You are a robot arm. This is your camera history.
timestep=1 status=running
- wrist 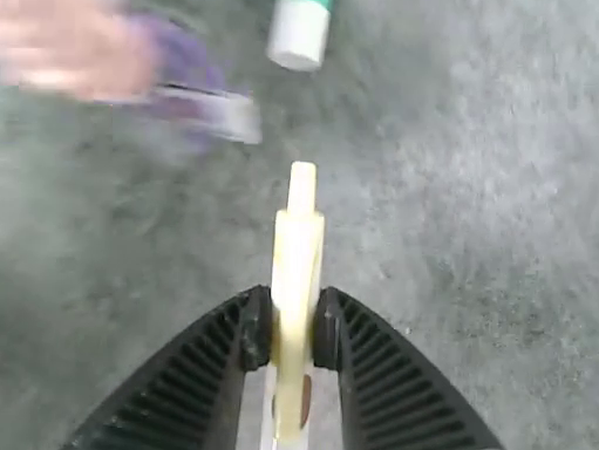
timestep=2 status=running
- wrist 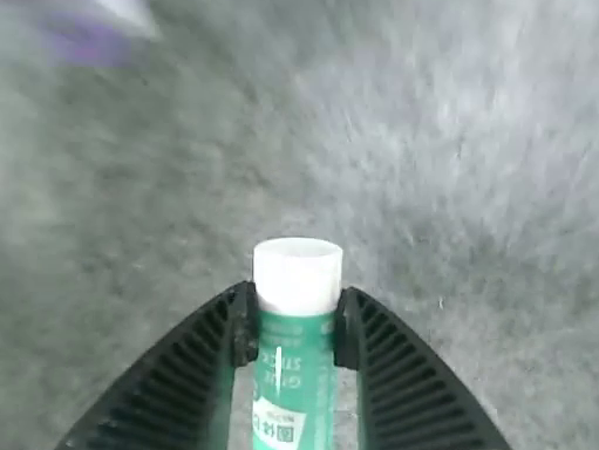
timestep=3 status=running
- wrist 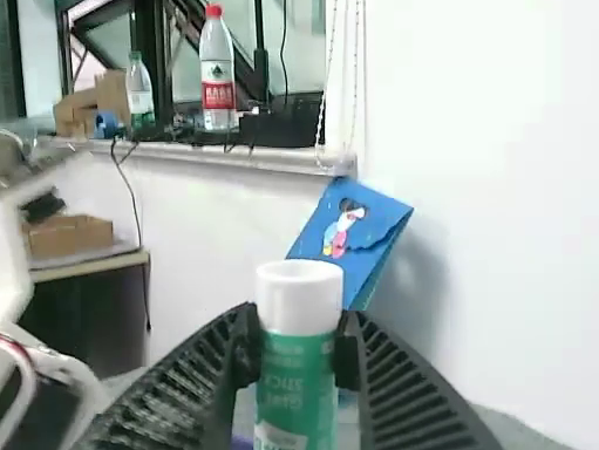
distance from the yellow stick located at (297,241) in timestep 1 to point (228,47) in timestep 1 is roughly 123 millimeters
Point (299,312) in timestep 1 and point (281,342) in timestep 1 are 8 millimeters apart.
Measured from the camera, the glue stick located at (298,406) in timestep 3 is 122 millimeters away.
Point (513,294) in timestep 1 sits 209 millimeters from the camera.
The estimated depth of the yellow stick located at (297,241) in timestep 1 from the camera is 122 millimeters.
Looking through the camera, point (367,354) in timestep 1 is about 109 millimeters away.
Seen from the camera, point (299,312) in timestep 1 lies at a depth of 124 millimeters.
